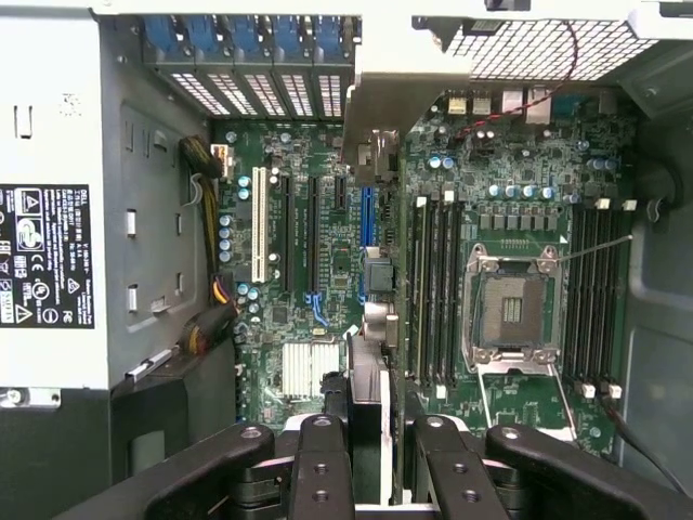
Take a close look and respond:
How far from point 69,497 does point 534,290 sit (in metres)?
0.318

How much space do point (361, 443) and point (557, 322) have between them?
0.270 m

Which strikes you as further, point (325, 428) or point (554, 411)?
point (554, 411)

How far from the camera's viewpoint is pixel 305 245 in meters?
0.329

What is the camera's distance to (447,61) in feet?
0.284

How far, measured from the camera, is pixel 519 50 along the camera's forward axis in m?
0.238

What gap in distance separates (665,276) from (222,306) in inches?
12.14

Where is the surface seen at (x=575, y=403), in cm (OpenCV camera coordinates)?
(18.4, 11.1, 33.8)

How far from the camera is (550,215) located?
1.073ft

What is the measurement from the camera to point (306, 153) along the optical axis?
32.5cm

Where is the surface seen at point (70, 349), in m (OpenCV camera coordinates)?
(-0.124, 0.038, 0.190)

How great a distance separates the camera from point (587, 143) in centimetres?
32.2

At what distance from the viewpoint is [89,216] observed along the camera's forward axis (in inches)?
7.31

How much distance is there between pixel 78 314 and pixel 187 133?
14.3cm

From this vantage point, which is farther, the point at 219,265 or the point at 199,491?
the point at 219,265

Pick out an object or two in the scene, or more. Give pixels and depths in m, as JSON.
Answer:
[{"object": "power supply", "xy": [49, 206], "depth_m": 0.185}, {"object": "thin black card", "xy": [366, 406], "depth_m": 0.118}]

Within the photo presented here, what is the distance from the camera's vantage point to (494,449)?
0.326 feet

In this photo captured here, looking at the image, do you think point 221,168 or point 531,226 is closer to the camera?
point 221,168
